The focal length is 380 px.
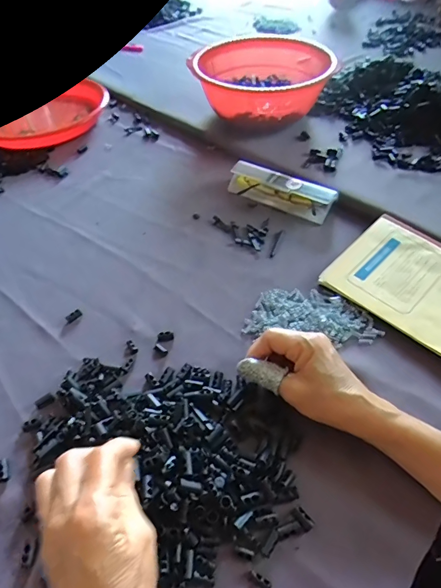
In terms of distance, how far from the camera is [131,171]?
0.641 m

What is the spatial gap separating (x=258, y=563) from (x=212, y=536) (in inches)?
1.53

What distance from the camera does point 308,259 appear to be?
19.50 inches

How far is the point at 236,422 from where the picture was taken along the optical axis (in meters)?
0.349

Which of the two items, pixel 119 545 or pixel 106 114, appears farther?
pixel 106 114

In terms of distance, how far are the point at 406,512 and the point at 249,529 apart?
0.414ft

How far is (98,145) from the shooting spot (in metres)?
0.691

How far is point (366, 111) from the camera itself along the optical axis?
2.217 ft

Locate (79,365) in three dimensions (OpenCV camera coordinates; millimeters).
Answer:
(-146, 74, 399)

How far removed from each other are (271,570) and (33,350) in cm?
31.2

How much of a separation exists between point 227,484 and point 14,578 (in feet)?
0.571

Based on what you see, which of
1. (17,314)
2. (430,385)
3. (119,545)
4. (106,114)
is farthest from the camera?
(106,114)

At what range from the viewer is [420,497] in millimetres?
310

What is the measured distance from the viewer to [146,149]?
0.682m

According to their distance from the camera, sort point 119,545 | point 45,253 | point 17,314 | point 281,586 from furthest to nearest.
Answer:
point 45,253 → point 17,314 → point 281,586 → point 119,545

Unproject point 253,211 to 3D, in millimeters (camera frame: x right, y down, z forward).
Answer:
(48, -119, 556)

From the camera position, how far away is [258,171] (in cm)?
56.0

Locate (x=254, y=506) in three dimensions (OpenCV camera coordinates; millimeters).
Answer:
(27, 167, 302)

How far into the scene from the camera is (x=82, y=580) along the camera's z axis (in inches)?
8.11

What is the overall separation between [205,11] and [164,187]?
2.920 ft

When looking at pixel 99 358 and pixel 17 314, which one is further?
pixel 17 314

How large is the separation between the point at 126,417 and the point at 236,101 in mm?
511

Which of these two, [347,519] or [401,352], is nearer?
[347,519]
